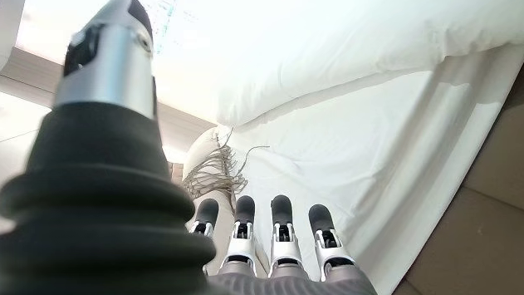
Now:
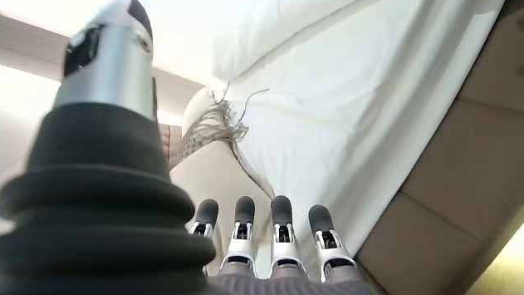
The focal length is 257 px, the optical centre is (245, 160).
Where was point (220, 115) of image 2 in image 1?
[221, 163]
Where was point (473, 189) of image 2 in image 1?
out of view
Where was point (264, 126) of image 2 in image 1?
[263, 184]
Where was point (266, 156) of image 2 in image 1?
[263, 218]
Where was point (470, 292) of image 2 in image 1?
out of view
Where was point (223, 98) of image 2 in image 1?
[226, 143]
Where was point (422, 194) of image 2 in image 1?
[430, 290]
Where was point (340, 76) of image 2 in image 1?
[339, 152]
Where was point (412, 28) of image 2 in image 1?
[411, 117]
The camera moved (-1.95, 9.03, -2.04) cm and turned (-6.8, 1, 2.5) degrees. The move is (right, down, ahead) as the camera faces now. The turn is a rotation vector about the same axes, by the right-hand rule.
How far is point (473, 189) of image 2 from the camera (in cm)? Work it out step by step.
In image 1: out of view, so can't triangulate
Estimated depth ≈ 44.6 cm
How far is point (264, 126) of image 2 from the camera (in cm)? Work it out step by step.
In image 1: (263, 184)
Lens distortion: small
Corrected for the turn = (263, 184) rotated by (6.8, -1, -2.5) degrees = (259, 153)
Shift in y = 153 - 126 = 27 px
Pixels from centre = 153 - 160 = -7 px
Depth = (focal length × move down - pixels from centre × move ahead) / shift = (257 × 9.03 - (-7) × (-2.04)) / 27 = (2320.71 - 14.28) / 27 = 2306.43 / 27 = 85.4 cm
